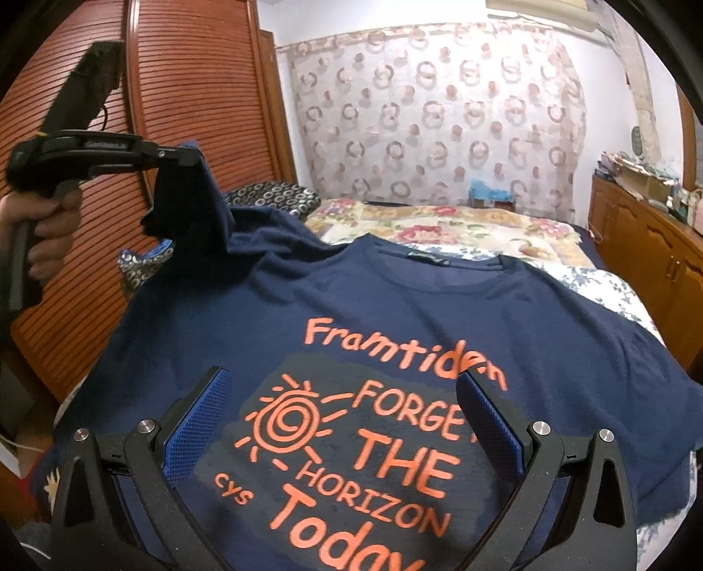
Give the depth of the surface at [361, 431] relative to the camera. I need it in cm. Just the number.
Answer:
16.3
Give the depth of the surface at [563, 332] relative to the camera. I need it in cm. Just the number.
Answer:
18.7
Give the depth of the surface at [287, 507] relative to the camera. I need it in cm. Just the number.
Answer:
12.0
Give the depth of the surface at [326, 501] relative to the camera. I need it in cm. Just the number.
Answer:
12.3
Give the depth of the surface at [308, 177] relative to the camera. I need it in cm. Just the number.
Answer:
222.8
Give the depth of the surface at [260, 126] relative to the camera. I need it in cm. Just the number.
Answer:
108.9
